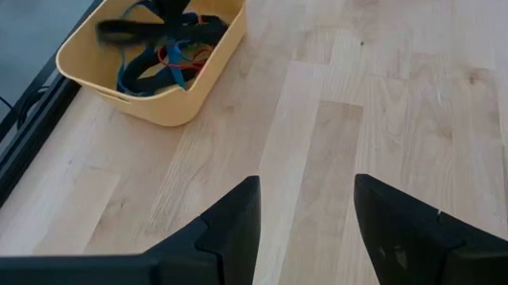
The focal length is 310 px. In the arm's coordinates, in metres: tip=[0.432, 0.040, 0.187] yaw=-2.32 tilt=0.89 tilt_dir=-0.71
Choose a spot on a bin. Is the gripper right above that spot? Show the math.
Bin: at (89, 60)
Where the gripper would land: (300, 260)
Offset right in the image ≈ -0.216 m
Offset up in the image ≈ 0.192 m
Image right, in the arm's axes = (cos(yaw), sin(yaw)) = (cos(-2.32), sin(-2.32)) = (-0.681, -0.732)
Image up, in the arm's axes = (-sin(yaw), cos(yaw)) = (0.732, -0.681)
Move = offset right · image right + offset up · image up = -0.216 · (-0.681, -0.732) + 0.192 · (0.732, -0.681) = (0.288, 0.027) m
New position = tip + move = (0.432, 0.040) + (0.288, 0.027) = (0.720, 0.067) m
Length of the move = √(0.288² + 0.027²) = 0.289 m
Lined up (within 0.02 m)? 0.289 ≥ 0.02, so no
